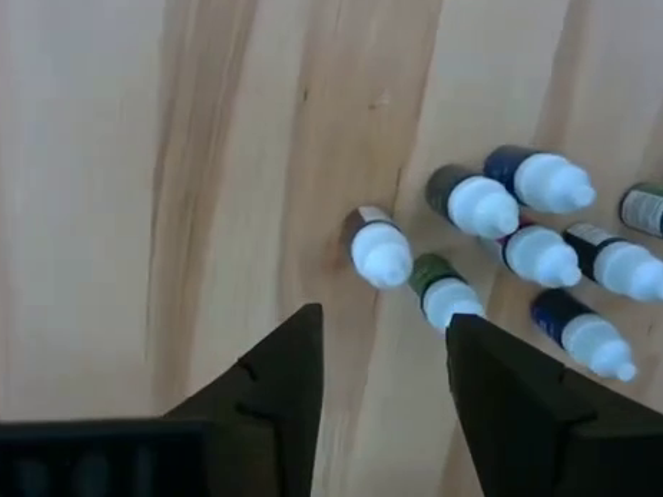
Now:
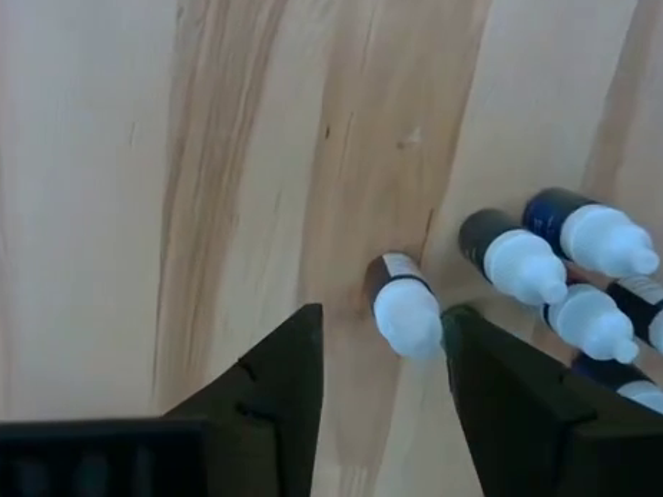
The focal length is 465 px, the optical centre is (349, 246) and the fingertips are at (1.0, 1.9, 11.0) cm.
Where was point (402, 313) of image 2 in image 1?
[377, 251]
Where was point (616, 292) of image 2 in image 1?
[566, 238]
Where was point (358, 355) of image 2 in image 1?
[338, 302]
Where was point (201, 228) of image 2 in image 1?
[190, 185]
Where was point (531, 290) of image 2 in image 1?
[489, 225]
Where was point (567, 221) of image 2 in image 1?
[520, 167]
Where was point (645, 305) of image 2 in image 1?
[589, 245]
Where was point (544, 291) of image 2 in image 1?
[500, 223]
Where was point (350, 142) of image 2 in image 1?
[326, 104]
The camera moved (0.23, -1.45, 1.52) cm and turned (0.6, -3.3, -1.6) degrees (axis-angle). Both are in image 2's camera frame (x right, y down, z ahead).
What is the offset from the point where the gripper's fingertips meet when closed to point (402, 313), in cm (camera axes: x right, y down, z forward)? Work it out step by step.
Match in image 1: (377, 251)
Lens distortion: small
With the camera's turn undone = (377, 251) rotated by (-0.6, 3.3, 1.6) degrees = (404, 257)
Disparity in y = 257 − 313 = -56 px
Pixels from centre = 257 − 246 = 11 px
Depth = (focal length × move down − pixels from centre × move ahead) / disparity = (465 × (-1.45) − 11 × 1.52) / (-56) = (-674.25 − 16.72) / (-56) = -690.97 / (-56) = 12.3 cm
Right of the camera = (x − centre x) × depth / focal length = (402 − 349) × 12.3 / 465 = 1.4 cm
Down from the camera = (y − centre y) × depth / focal length = (313 − 246) × 12.3 / 465 = 1.8 cm
From the fingertips = (right, down, depth) − fingertips = (1.4, 1.8, 12.3) − (1.0, 1.9, 11.0) = (0.4, -0.1, 1.3) cm
Would closing now pinch that exact spot? maybe
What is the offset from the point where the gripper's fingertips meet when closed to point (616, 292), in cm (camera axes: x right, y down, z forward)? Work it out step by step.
Match in image 1: (566, 238)
Lens distortion: small
With the camera's turn undone = (566, 238) rotated by (-0.6, 3.3, 1.6) degrees = (600, 249)
Disparity in y = 249 − 292 = -43 px
Pixels from centre = 249 − 246 = 3 px
Depth = (focal length × move down − pixels from centre × move ahead) / disparity = (465 × (-1.45) − 3 × 1.52) / (-43) = (-674.25 − 4.56) / (-43) = -678.81 / (-43) = 15.8 cm
Right of the camera = (x − centre x) × depth / focal length = (616 − 349) × 15.8 / 465 = 9.1 cm
Down from the camera = (y − centre y) × depth / focal length = (292 − 246) × 15.8 / 465 = 1.6 cm
From the fingertips = (right, down, depth) − fingertips = (9.1, 1.6, 15.8) − (1.0, 1.9, 11.0) = (8.1, -0.3, 4.8) cm
Would closing now pinch that exact spot? no
